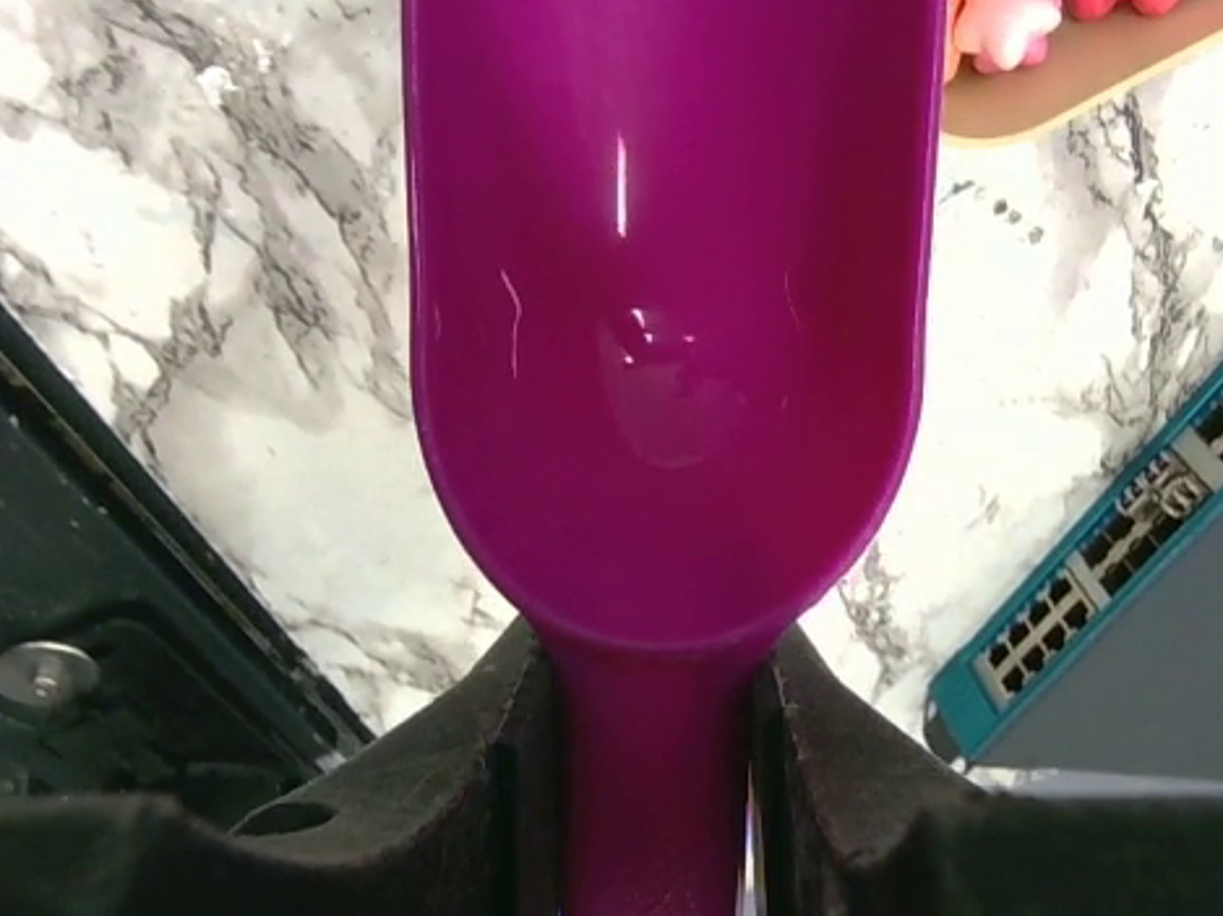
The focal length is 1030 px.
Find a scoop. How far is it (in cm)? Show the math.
Position in the image: (671, 53)
Opposite edges: (431, 472), (900, 472)
Apparent span = 900 - 431 = 469 px
True span ≈ 5.5 cm
Depth = focal length * true span / apparent span = 1030 * 5.5 / 469 = 12.1 cm
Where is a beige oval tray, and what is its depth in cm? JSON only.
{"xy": [1106, 56], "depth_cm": 24.7}
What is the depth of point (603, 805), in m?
0.117
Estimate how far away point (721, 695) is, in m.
0.117
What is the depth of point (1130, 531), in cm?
40.6
